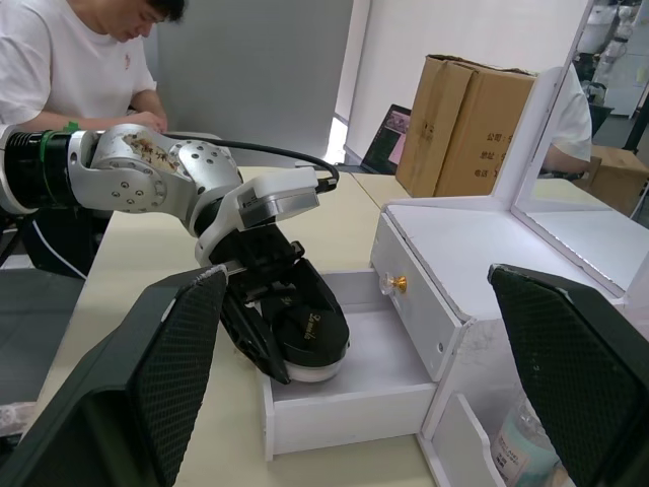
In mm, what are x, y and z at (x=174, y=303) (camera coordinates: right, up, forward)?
(-28, -12, 72)

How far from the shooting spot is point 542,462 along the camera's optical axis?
21.1 cm

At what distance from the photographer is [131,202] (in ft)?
0.979

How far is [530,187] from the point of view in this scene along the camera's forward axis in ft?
1.217

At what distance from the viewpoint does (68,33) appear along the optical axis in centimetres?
88.6

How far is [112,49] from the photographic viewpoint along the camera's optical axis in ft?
3.198

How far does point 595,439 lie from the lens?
2.63 inches

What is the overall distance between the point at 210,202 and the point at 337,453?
0.661ft

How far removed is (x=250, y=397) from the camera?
0.983 ft

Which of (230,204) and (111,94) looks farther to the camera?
(111,94)

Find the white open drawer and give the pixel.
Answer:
(350, 391)

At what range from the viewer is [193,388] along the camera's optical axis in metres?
0.078

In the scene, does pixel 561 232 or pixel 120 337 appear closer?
pixel 120 337

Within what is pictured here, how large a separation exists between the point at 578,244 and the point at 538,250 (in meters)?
0.035

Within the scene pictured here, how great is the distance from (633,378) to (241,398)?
0.919ft

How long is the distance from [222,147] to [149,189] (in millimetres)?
72

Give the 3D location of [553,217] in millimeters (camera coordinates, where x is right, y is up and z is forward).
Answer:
(194, 17, 345)
